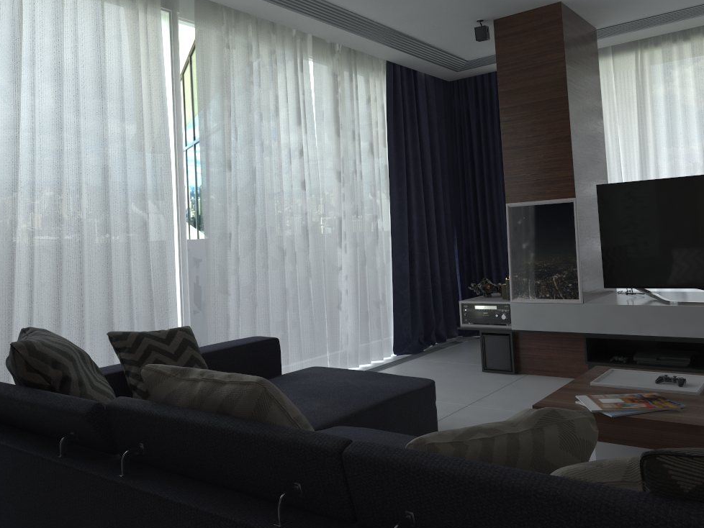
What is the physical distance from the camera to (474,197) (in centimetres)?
622

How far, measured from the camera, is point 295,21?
4311 mm

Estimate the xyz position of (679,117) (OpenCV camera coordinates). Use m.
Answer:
(2.72, -1.21, 5.18)

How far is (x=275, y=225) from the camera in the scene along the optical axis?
437 centimetres

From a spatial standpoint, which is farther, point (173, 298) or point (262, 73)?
point (262, 73)

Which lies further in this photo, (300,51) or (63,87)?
(300,51)

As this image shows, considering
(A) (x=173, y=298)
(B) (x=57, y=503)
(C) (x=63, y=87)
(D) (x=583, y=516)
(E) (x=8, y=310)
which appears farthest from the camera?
(A) (x=173, y=298)

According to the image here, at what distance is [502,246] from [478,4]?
2566mm

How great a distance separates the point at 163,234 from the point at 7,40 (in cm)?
129

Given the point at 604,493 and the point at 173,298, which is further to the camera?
the point at 173,298

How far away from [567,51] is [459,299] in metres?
2.82

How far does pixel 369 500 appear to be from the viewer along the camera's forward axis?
1256 millimetres

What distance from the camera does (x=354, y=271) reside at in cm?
504

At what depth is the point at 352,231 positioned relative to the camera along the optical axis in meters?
5.04

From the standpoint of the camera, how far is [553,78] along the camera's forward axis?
426 centimetres

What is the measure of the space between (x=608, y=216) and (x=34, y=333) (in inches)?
138

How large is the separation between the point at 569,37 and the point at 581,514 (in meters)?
4.00

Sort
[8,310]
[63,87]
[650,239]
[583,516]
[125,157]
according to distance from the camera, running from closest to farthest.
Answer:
1. [583,516]
2. [8,310]
3. [63,87]
4. [125,157]
5. [650,239]

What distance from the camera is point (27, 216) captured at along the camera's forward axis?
308 cm

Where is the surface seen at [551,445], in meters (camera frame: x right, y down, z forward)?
(0.39, 0.35, 1.27)

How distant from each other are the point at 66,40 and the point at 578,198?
3.29 m

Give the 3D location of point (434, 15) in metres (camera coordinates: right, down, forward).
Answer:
(0.58, -1.75, 4.34)

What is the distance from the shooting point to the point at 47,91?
124 inches
